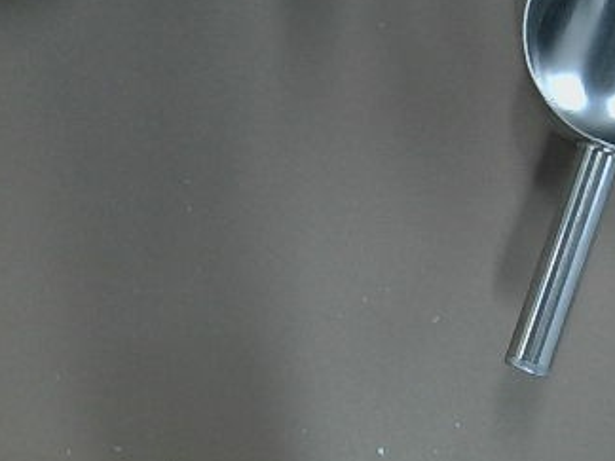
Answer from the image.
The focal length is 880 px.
Range to the surface at (367, 147) (m)? Answer in a sentence.
The surface at (367, 147) sits about 0.393 m away.
Give the depth of the surface at (63, 454) relative to the camera. Give it in m. Tell me briefly.
Somewhere near 0.410 m.
please estimate depth for the surface at (374, 325)
Give it in m. Answer in a sentence.
Its depth is about 0.395 m.
Looking at this photo, what's the depth of the surface at (323, 31) (m)? Tell me briefly.
0.393 m from the camera.
For this image, determine the depth of the surface at (369, 97). Give it in m. Answer in a sentence.
The surface at (369, 97) sits about 0.392 m away.
So how far away from us is the surface at (141, 55) in this picture (m)? Tell me briefly.
About 0.400 m from the camera.
Along the viewing direction, how far away is the surface at (259, 293) (m)? Answer in a sentence.
The camera is 0.400 m from the surface at (259, 293).
Could you work out the distance between the surface at (259, 293) and the surface at (367, 147) (m)? Tell me briefly.
Estimated: 0.082 m.
